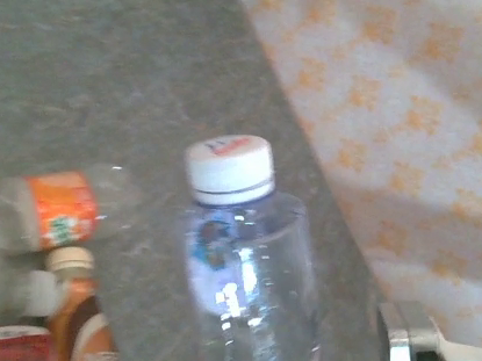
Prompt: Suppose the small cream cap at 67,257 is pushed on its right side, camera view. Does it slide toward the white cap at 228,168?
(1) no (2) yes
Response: 1

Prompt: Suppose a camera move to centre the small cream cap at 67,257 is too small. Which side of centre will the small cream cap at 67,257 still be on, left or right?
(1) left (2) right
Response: 1

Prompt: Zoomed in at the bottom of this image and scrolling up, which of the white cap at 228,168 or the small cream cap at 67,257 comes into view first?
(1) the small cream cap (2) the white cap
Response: 1

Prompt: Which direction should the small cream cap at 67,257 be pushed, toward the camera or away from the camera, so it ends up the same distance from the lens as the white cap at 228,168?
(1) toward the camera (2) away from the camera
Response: 1

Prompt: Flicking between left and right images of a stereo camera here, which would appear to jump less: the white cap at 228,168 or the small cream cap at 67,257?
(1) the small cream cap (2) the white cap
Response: 1

